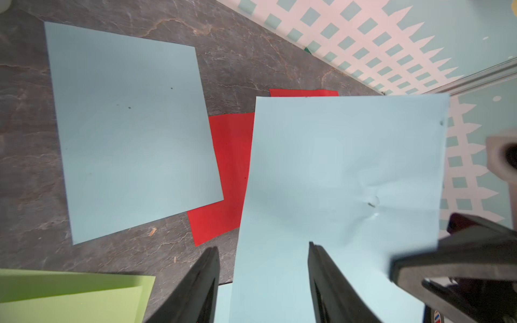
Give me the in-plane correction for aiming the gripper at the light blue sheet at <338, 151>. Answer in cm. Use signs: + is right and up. +5.8, +2.9
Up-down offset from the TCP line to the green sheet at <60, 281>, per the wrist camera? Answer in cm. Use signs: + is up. -7.5
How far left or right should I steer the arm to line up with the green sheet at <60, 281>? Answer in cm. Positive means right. -17.6
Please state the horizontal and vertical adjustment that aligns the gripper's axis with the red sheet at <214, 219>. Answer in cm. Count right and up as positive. -6.0, -8.5
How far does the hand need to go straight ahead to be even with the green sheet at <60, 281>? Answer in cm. 3.2
